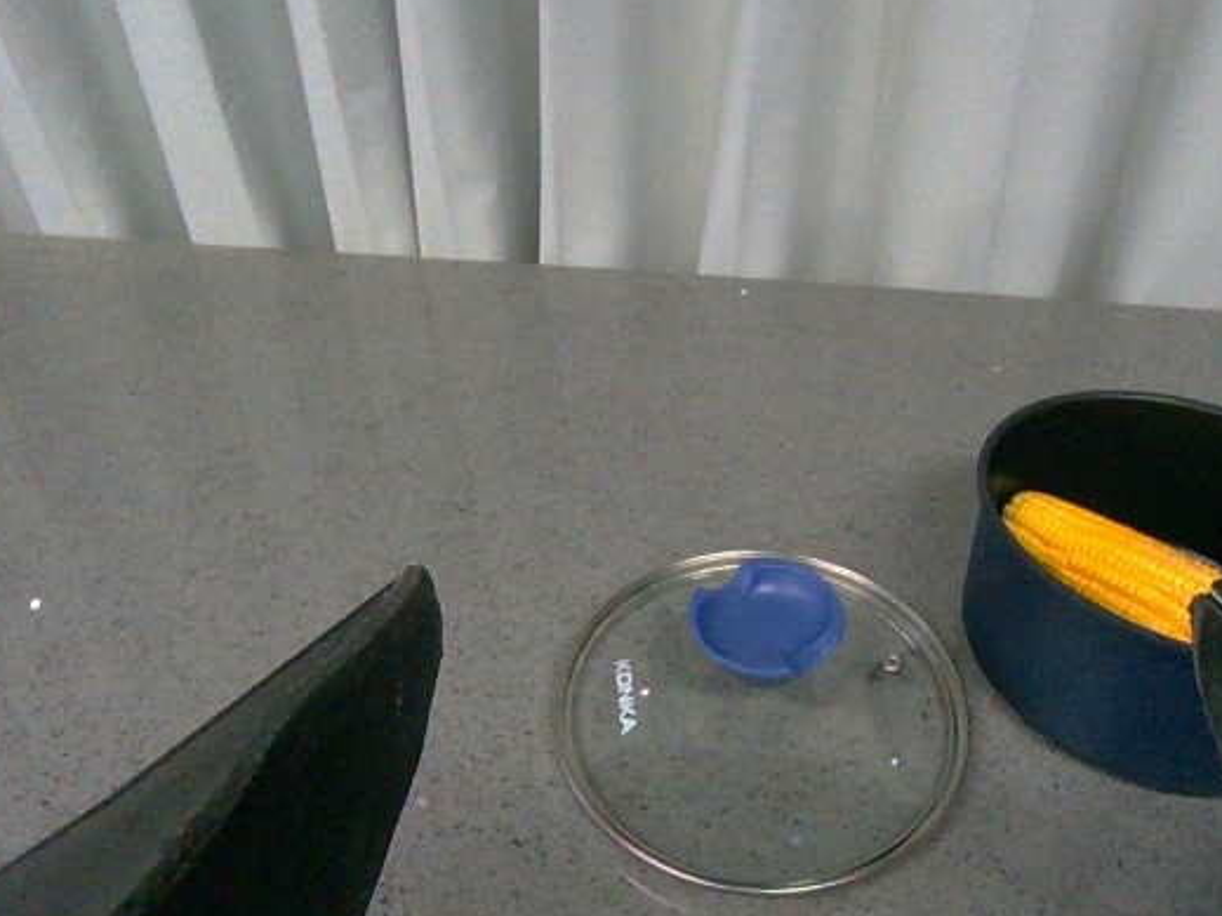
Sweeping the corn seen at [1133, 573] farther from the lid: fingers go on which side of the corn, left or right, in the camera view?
left
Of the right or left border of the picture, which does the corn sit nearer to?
right
